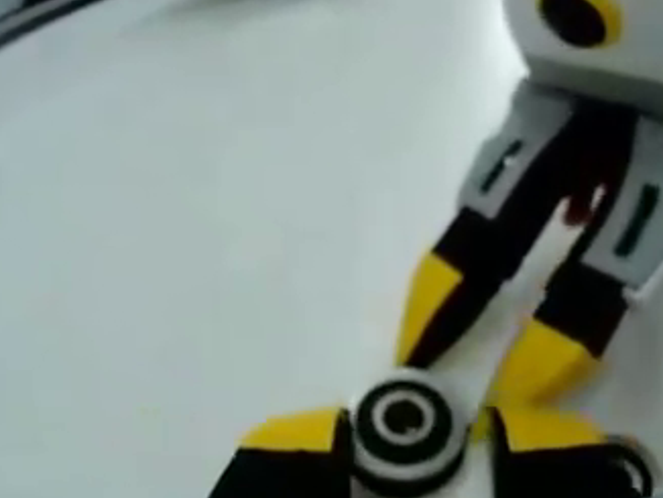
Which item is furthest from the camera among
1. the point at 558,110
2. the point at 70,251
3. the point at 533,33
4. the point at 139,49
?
the point at 139,49

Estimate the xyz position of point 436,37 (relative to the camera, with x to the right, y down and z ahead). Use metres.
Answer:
(0.116, -0.246, 0.449)

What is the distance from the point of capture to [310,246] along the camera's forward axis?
21.9 centimetres

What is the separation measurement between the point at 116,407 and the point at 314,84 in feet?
0.990

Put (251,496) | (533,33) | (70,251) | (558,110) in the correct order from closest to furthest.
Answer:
1. (251,496)
2. (533,33)
3. (558,110)
4. (70,251)

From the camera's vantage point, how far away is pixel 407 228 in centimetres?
22.3

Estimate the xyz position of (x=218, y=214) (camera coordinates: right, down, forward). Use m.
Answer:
(-0.065, -0.018, 0.240)

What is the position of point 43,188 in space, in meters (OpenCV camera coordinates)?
(-0.223, -0.039, 0.275)

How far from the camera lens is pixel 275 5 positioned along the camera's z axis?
595 mm

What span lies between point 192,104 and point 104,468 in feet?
0.969

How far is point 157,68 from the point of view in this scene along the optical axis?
1.404 feet

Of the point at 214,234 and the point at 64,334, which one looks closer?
the point at 64,334

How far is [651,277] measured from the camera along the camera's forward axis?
4.01 inches

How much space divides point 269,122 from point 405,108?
106mm

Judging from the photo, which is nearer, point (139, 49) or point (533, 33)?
point (533, 33)

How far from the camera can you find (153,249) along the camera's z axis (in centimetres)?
22.4

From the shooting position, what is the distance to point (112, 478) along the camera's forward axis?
136 mm

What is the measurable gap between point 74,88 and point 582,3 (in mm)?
510

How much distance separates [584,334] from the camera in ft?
0.367

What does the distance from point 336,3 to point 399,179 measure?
0.471m

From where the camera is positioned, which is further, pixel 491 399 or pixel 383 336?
pixel 383 336

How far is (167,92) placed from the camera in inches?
14.69

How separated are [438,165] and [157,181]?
7.21 inches
